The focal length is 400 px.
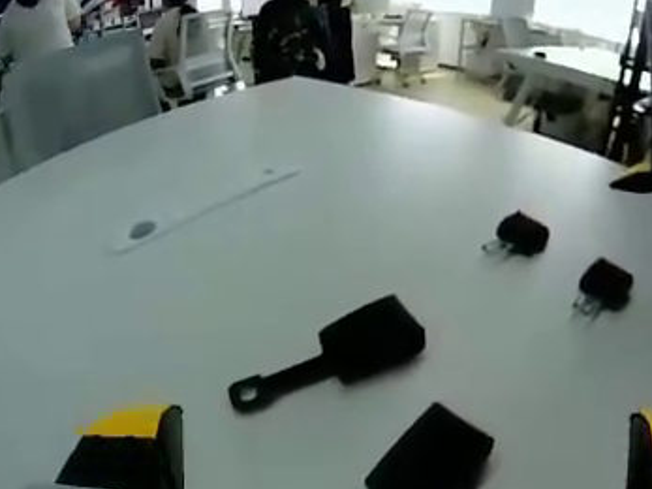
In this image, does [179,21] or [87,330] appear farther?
[179,21]

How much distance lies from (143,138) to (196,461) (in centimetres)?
74.7

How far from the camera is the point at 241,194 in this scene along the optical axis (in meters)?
0.54

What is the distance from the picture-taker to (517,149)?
62.3cm

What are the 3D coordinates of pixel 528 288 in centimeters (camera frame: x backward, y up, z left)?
(-34.8, -4.5, -19.4)

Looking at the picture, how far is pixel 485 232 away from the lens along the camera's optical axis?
1.410 feet

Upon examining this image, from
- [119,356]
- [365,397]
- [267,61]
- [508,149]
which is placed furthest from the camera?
[267,61]

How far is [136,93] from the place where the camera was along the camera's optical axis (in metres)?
0.95

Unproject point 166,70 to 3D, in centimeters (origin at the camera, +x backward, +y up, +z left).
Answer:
(-228.4, 109.4, 109.0)

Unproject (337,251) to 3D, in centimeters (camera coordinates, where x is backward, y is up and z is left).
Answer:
(-42.4, -0.7, -1.2)

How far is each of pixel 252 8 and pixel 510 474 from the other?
3936 millimetres

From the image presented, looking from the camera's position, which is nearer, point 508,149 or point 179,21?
point 508,149

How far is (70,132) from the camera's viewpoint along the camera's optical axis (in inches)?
34.17

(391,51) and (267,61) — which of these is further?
(391,51)

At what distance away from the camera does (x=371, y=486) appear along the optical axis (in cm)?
20.5

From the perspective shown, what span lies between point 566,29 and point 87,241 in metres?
4.39

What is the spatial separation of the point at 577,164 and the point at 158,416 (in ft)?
2.27

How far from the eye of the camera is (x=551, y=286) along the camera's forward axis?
1.135 feet

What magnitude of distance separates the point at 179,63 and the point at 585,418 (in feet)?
8.51

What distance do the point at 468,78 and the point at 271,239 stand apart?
441.5cm

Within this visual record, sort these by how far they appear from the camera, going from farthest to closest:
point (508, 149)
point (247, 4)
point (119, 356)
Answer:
point (247, 4) > point (508, 149) > point (119, 356)

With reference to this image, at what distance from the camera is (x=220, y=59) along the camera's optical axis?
2.36 meters

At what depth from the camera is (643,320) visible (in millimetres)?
287
